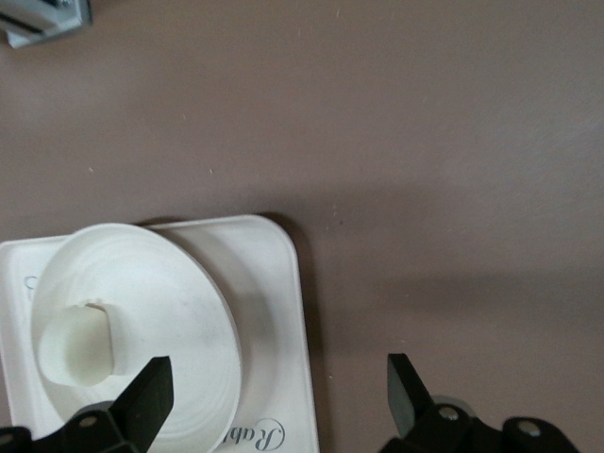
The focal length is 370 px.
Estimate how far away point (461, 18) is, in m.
0.214
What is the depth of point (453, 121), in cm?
22.1
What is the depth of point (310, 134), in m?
0.247
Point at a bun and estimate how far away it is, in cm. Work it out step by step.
Position in the image: (79, 346)
Endpoints: (38, 346), (110, 346)
Span in the image = 110 - 38 = 72 px
Real span ~ 5.0 cm
Depth = focal length * real span / span in the image = 370 * 5.0 / 72 = 25.7 cm
